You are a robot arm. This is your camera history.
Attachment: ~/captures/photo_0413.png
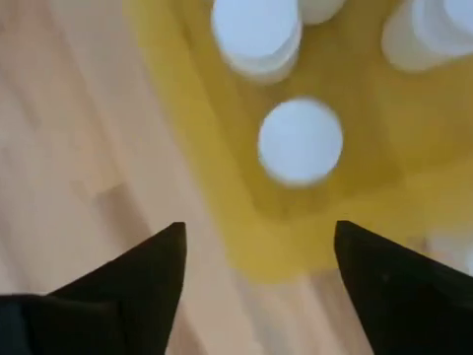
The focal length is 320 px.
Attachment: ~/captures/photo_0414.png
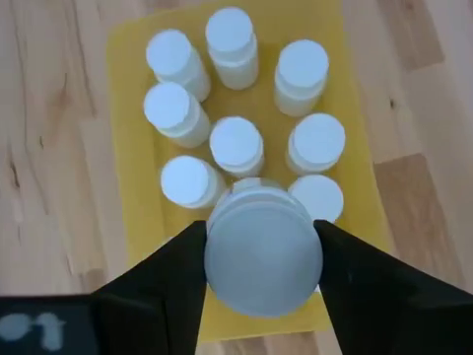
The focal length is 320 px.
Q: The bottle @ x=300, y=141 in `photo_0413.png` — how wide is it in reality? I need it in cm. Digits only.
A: 3.5
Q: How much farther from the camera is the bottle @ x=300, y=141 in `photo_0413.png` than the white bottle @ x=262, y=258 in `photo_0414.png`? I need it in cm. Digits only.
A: 4.3
